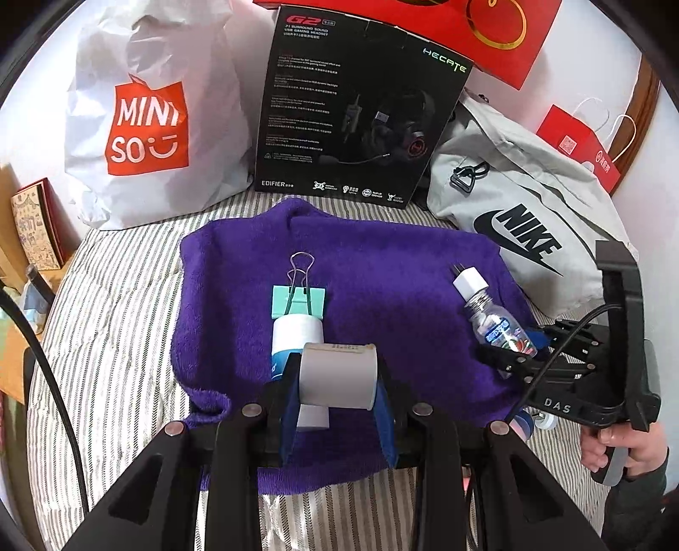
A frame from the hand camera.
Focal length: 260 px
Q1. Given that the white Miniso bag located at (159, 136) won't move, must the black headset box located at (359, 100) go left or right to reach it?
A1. left

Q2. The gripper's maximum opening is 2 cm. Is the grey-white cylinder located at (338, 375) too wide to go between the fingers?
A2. yes

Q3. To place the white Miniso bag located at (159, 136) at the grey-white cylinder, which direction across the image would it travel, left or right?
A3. right

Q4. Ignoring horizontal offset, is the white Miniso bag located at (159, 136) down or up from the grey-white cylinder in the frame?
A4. up

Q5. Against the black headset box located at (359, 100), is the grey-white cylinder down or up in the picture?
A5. down

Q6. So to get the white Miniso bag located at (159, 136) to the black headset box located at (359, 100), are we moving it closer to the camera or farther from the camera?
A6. farther

